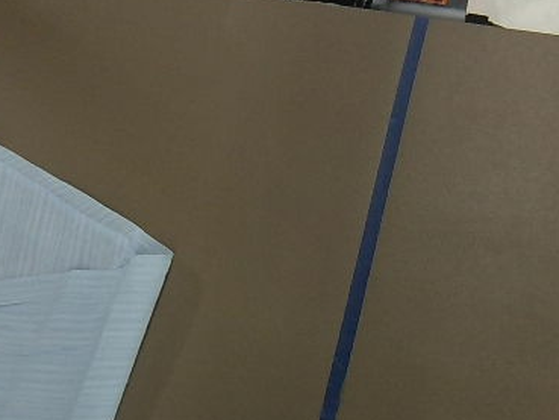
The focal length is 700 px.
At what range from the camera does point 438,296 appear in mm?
427

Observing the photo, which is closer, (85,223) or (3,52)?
(85,223)

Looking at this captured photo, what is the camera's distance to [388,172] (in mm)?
463

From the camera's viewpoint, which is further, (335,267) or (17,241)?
(17,241)

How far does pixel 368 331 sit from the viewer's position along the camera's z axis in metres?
0.426

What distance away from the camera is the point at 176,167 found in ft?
1.596

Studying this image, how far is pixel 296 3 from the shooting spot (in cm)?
52.1

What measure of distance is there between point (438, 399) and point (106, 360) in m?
0.200

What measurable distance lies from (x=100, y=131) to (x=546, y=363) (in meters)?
0.335

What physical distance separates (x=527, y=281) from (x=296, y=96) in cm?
20.0

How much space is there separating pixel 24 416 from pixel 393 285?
241mm

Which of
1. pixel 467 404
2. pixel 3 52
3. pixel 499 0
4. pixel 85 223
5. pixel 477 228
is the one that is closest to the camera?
pixel 467 404

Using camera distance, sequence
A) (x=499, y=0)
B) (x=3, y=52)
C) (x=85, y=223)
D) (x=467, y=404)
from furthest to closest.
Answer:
(x=499, y=0)
(x=3, y=52)
(x=85, y=223)
(x=467, y=404)

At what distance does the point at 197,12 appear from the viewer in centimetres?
53.0

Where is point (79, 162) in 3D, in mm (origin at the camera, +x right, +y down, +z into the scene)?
(-138, -32, 499)

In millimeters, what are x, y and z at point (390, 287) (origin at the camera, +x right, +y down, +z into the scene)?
(69, 48, 434)

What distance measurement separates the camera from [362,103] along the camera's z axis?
0.484m

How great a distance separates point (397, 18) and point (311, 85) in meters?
0.080

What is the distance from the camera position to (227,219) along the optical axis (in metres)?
0.467

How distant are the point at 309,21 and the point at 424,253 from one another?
0.192 m

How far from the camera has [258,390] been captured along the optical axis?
16.63 inches

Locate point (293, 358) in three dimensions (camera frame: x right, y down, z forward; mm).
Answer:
(8, 91, 426)

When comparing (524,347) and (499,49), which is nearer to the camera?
(524,347)
